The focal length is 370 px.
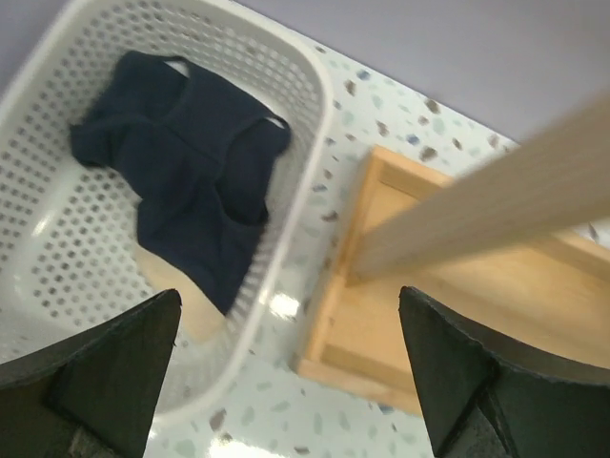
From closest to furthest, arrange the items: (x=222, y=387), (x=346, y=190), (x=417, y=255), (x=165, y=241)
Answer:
(x=417, y=255) → (x=222, y=387) → (x=165, y=241) → (x=346, y=190)

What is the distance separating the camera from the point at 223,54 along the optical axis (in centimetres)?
38.5

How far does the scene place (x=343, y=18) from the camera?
41.9 cm

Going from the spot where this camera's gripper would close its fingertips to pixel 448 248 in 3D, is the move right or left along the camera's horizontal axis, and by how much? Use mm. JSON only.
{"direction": "right", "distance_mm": 82}

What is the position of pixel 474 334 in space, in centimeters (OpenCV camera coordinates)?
(4.2, 2.6, 9.4)

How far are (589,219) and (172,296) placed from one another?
152 mm

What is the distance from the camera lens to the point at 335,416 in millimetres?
372

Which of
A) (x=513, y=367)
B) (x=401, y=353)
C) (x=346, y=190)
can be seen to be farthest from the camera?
(x=346, y=190)

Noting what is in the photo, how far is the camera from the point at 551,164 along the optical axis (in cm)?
13.8

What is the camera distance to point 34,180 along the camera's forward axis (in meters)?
0.326

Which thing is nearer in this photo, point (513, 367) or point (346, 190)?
point (513, 367)

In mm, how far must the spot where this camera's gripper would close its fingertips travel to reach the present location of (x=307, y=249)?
250

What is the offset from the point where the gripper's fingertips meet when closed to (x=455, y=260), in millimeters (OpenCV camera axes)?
(87, -9, 54)

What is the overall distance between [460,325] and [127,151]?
31.6 cm

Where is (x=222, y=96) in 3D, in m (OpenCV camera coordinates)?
(-0.094, -0.144, 0.395)

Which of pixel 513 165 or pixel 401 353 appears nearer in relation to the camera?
pixel 513 165

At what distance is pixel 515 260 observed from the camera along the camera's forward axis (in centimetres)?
44.6

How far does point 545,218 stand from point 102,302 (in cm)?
35.4

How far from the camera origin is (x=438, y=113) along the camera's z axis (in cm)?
47.0

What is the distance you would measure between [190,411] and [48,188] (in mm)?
244

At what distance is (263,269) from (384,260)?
100mm

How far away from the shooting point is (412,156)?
1.472 ft

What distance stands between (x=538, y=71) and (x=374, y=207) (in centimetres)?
22.2

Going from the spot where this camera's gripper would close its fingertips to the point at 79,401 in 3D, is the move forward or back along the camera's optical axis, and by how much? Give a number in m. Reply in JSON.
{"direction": "back", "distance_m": 0.067}

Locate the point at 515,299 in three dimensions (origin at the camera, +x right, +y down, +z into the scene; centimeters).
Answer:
(24.2, 7.9, 43.6)

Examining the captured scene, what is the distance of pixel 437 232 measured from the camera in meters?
0.210

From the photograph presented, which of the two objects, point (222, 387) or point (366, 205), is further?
point (366, 205)
